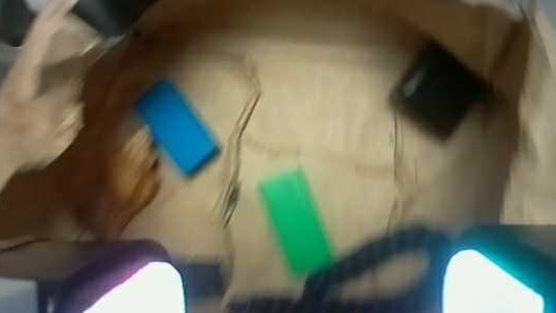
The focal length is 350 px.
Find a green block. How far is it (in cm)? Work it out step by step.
Position in the image: (288, 202)
Edge pixels: (279, 175), (313, 272)
Span in the image = sqrt((313 - 279)**2 + (272 - 175)**2) = 103 px
True span ~ 6.4 cm
Depth = focal length * true span / span in the image = 350 * 6.4 / 103 = 21.7 cm
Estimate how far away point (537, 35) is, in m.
0.141
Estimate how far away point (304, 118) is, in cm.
23.8
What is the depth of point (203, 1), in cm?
22.6
